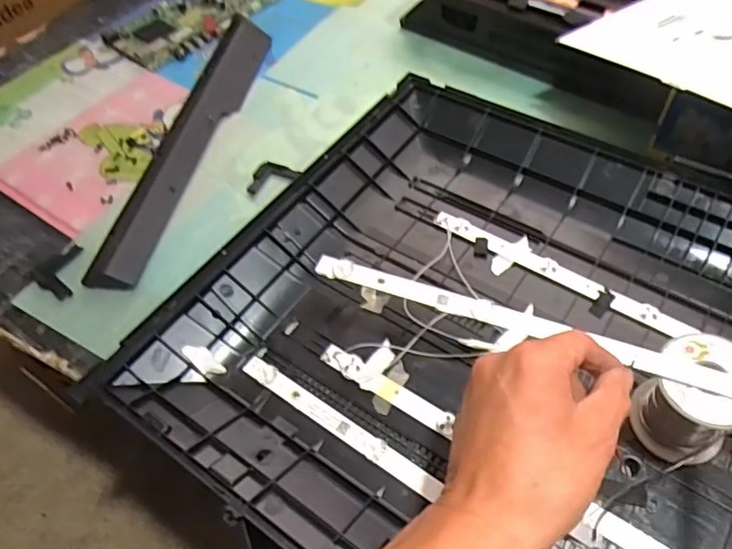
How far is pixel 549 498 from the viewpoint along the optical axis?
24.9cm

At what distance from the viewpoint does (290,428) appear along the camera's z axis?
41.6 cm

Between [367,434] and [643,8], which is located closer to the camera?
[367,434]

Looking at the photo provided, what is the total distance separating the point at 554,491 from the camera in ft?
0.82

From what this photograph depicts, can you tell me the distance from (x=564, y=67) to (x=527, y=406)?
47.7cm

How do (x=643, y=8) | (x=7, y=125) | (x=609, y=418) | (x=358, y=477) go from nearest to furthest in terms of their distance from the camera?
(x=609, y=418) < (x=358, y=477) < (x=643, y=8) < (x=7, y=125)

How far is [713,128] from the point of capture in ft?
1.61

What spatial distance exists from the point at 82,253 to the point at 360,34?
41.6 centimetres

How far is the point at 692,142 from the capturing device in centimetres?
51.0

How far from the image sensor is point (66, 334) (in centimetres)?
48.5

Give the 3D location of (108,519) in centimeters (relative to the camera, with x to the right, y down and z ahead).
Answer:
(-29.2, 27.9, 67.1)

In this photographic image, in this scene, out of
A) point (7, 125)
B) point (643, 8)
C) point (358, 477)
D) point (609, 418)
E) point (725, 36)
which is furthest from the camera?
point (7, 125)

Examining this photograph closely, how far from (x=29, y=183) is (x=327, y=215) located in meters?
0.30

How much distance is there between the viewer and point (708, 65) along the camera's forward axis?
1.489ft

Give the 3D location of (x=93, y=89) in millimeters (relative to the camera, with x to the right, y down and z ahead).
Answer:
(-305, -209, 655)

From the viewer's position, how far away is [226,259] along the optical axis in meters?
0.47

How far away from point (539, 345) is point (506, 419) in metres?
0.04

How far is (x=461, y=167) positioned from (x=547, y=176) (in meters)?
0.08

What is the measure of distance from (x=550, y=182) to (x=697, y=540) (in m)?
0.31

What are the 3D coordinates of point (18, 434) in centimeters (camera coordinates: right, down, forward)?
(-43.0, 19.8, 73.8)

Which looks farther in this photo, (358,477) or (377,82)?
(377,82)

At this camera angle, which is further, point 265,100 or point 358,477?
point 265,100

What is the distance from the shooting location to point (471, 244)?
0.49 metres
